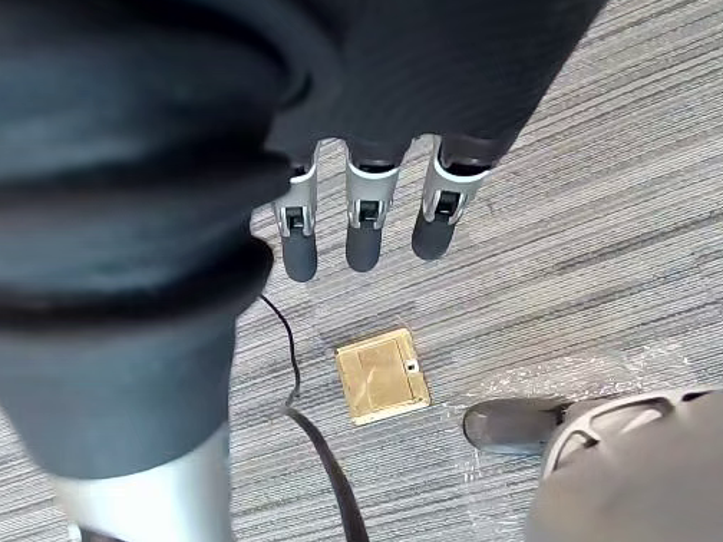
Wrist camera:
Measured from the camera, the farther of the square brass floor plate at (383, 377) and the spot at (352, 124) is the square brass floor plate at (383, 377).
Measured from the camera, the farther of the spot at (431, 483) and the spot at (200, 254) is the spot at (431, 483).
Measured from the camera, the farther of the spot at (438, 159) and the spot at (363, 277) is the spot at (363, 277).
